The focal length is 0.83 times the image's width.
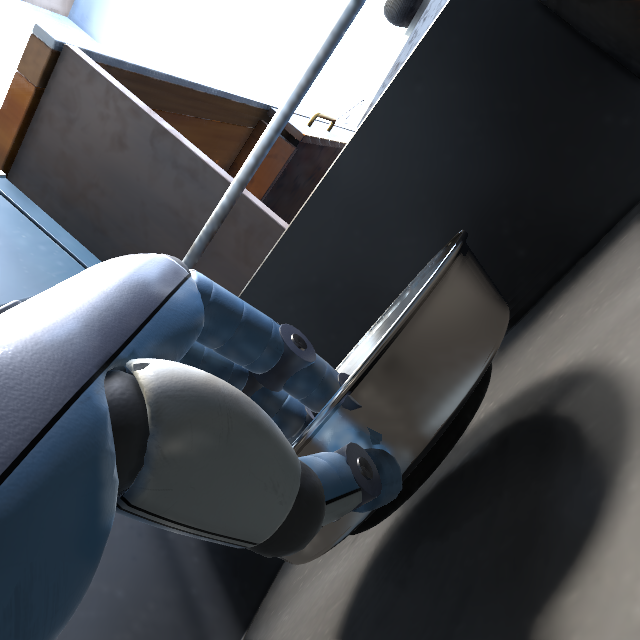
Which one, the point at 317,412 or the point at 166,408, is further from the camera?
the point at 317,412

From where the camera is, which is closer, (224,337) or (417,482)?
(224,337)

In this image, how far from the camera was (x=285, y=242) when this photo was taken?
37.7cm

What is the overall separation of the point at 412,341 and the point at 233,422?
0.077m

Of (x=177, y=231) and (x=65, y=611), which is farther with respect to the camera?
(x=177, y=231)

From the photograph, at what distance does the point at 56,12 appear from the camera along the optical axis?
2796mm

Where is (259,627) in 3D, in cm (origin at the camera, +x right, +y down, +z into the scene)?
(-3.8, 19.6, 34.1)

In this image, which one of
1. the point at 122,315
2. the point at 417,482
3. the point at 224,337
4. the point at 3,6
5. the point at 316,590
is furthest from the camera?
the point at 3,6

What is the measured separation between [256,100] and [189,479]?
0.946 meters

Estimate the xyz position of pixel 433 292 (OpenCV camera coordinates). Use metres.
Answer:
(0.033, -0.008, 0.157)

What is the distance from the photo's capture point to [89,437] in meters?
0.067

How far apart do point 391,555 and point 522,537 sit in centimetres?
9.3

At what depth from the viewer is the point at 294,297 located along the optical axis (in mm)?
386

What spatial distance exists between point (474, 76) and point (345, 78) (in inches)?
95.59

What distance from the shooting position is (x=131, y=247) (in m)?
0.545

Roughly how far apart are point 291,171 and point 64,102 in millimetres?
594

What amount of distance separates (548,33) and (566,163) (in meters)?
0.072

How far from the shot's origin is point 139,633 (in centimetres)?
31.9

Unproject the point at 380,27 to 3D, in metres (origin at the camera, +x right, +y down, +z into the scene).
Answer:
(0.274, -1.324, 2.430)

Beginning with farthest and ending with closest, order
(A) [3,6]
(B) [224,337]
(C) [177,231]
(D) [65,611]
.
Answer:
(A) [3,6], (C) [177,231], (B) [224,337], (D) [65,611]

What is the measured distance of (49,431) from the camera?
0.063 meters

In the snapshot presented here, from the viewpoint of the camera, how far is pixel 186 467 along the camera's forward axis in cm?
7.9

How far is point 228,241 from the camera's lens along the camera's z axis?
511mm
